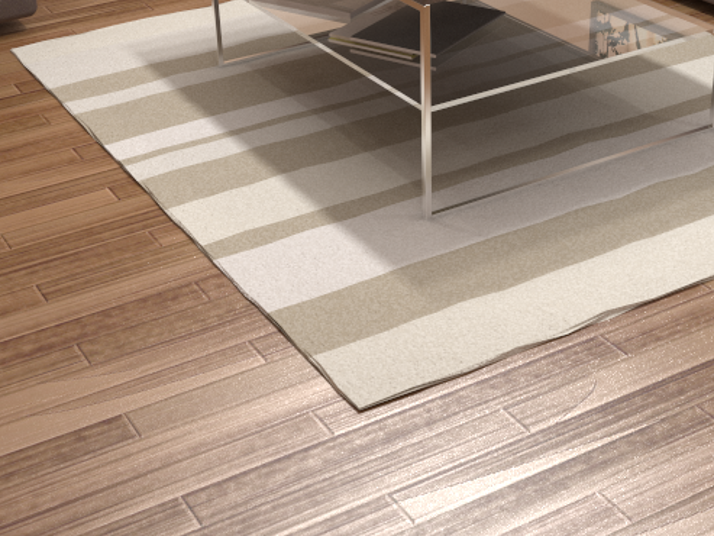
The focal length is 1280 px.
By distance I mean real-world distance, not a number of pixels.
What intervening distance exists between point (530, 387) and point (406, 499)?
1.21 ft

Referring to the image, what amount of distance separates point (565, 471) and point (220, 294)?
840mm

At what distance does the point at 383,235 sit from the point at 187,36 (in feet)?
4.56

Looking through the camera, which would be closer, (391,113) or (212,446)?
(212,446)

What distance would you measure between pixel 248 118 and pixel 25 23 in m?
1.12

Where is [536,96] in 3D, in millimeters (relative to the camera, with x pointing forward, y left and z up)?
(3402, -476, 456)

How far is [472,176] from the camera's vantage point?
301 centimetres

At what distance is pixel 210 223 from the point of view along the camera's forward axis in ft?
9.38

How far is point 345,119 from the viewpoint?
3318 millimetres

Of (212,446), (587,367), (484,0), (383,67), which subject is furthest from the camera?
(484,0)

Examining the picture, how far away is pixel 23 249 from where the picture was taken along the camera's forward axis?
2.80 metres

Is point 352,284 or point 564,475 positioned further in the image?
point 352,284

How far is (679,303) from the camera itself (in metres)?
2.53

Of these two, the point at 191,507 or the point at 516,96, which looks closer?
the point at 191,507

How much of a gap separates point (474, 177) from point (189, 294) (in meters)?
0.77

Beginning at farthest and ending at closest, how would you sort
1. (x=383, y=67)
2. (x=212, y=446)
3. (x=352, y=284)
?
1. (x=383, y=67)
2. (x=352, y=284)
3. (x=212, y=446)

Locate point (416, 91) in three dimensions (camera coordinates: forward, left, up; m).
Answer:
(2.79, -0.13, 0.38)

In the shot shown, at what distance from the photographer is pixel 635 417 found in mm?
2230

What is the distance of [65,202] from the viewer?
2.99 m

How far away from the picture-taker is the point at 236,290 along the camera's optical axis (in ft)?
8.63

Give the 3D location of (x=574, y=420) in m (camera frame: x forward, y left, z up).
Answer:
(2.23, -0.37, -0.26)

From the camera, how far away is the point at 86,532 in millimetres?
2026

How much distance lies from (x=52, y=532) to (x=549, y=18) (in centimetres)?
180
